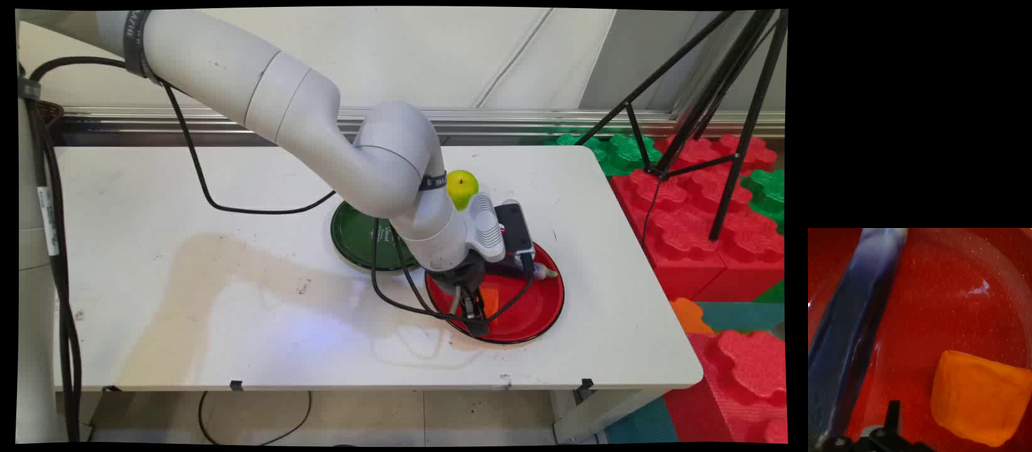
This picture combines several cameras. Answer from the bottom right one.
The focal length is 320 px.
Give me the depth of the orange block @ (980, 397). (in centimeters) Number only.
Answer: 18.0
Give me the depth of the long purple eggplant @ (844, 359). (in centimeters) Number only.
Answer: 21.9
Give me the depth of the red plate @ (954, 296). (in centimeters) Number only.
Answer: 24.9
how wide the orange block @ (980, 397) is? (in centimeters) Number only.
Answer: 6.0
